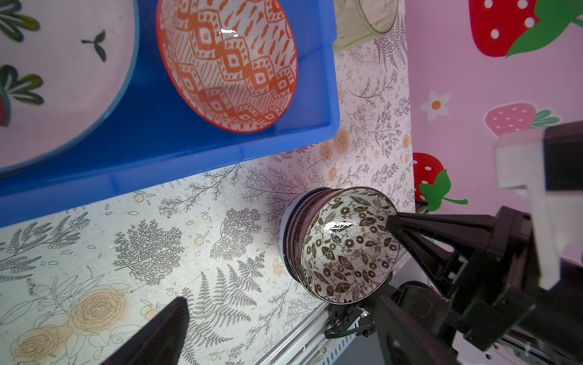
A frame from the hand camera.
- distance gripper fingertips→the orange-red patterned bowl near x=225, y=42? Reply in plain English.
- 0.223 meters away.
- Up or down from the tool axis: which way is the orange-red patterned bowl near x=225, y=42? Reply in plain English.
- You'd move up.
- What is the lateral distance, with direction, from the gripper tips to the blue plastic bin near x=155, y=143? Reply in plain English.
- Something like 0.119 meters left.
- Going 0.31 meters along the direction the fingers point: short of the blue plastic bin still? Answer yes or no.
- no
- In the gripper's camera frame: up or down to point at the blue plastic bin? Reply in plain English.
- Should be up.
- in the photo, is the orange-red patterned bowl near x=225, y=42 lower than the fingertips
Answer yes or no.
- No.
